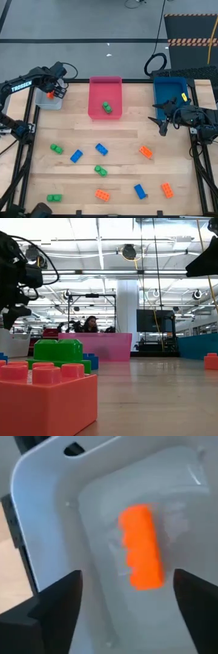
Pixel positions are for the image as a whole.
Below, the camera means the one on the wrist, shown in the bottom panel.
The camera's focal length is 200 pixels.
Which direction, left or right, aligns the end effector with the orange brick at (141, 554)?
In the photo, the orange brick at (141, 554) is found to the right of the gripper.
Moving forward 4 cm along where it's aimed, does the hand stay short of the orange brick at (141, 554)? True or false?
True
